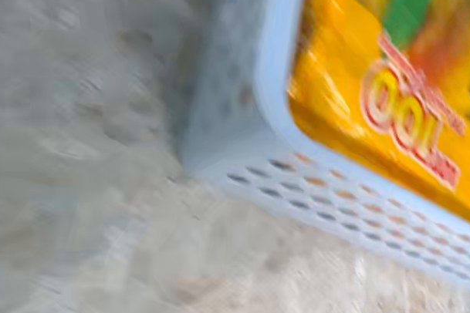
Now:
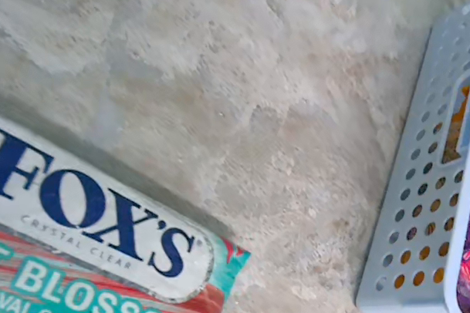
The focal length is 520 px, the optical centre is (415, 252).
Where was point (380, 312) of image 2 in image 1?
[215, 169]
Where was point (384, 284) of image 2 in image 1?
[210, 122]
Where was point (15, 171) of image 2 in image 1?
out of view
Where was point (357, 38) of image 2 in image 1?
out of view
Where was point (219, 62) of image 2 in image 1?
out of view
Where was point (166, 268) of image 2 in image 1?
out of view
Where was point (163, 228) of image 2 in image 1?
out of view
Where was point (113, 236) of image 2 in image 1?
out of view
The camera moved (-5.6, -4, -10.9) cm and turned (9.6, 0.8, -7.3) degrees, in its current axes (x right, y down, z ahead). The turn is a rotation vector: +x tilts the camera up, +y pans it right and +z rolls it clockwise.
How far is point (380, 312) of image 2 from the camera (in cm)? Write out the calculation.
In image 1: (215, 169)
Lens distortion: small, but non-square pixels can throw off triangulation
Estimated depth: about 31.1 cm
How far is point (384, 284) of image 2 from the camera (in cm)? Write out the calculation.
In image 1: (210, 122)
Lens distortion: small, but non-square pixels can throw off triangulation
Estimated depth: about 30.5 cm
